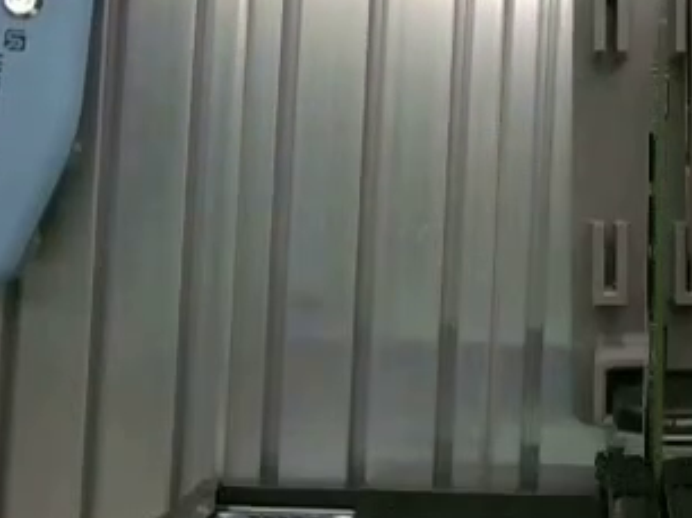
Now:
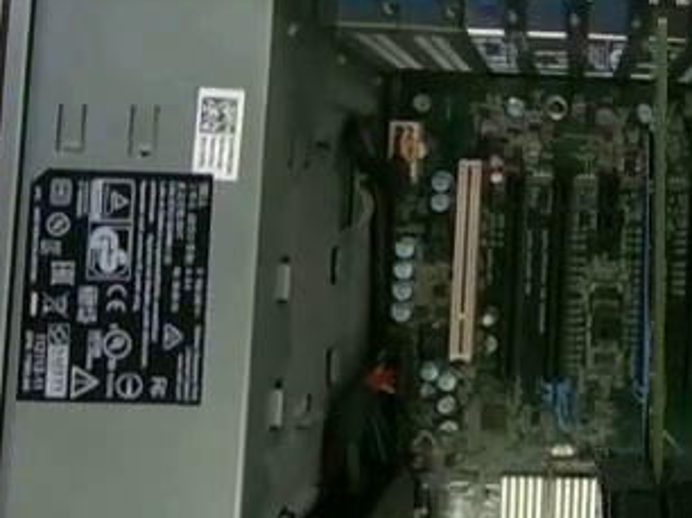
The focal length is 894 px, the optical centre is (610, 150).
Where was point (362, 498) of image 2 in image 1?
out of view
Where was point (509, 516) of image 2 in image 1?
out of view
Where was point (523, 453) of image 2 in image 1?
out of view
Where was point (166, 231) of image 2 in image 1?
out of view
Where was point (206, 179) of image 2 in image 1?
out of view
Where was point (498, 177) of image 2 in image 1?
out of view
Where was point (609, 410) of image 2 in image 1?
out of view
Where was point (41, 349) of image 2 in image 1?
out of view
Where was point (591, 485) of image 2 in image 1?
out of view
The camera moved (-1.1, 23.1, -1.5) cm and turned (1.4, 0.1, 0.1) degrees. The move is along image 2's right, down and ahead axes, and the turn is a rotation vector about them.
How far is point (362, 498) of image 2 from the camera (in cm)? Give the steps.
In image 1: out of view, so can't triangulate
Depth by eye ≈ 31.3 cm
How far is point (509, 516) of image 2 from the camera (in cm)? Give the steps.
In image 1: out of view, so can't triangulate
Depth by eye ≈ 38.1 cm
